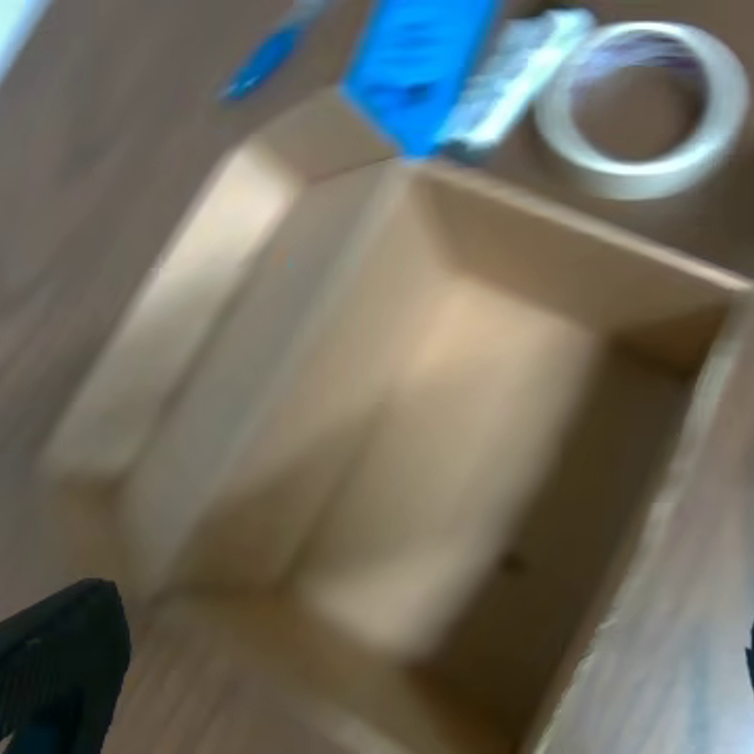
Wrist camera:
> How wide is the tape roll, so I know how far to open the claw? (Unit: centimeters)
10.9 cm, roughly.
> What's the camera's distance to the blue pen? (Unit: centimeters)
Estimated at 42.0 cm.
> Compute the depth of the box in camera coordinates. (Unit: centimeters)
It's about 34.3 cm away.
